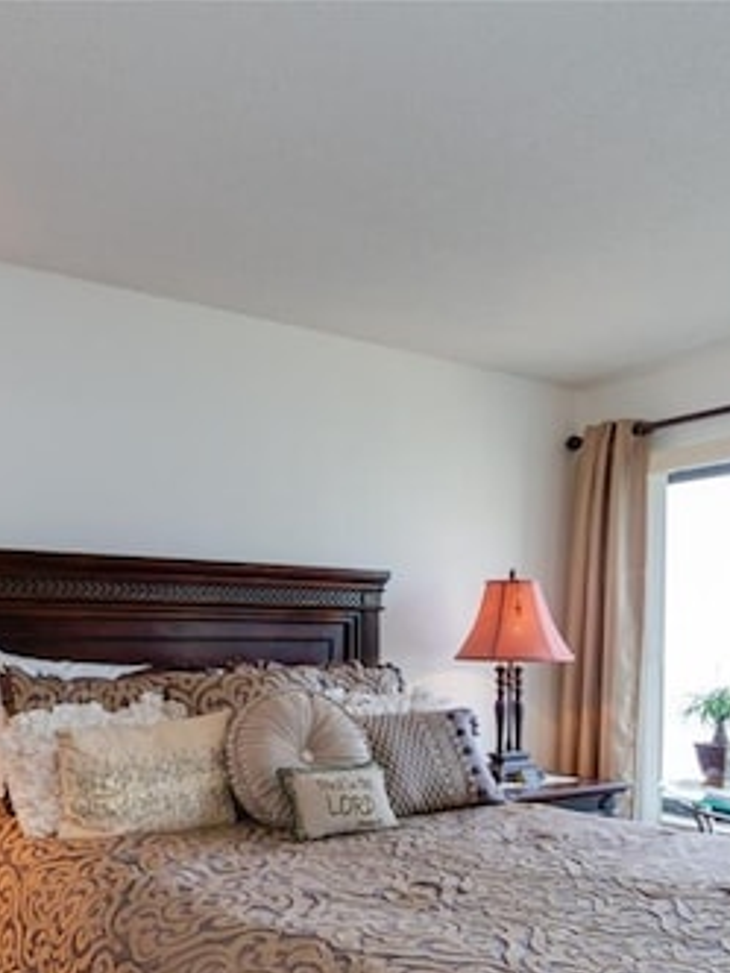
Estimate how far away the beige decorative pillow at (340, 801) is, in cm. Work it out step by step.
Endpoints: (291, 806), (387, 792)
True size ≈ 24.9 cm
Size in pixels = √((387 − 291)² + (806 − 792)²) = 97 px
Focal length ≈ 950 px
Depth = focal length × true size / size in pixels = 950 × 24.9 / 97 = 243.9 cm
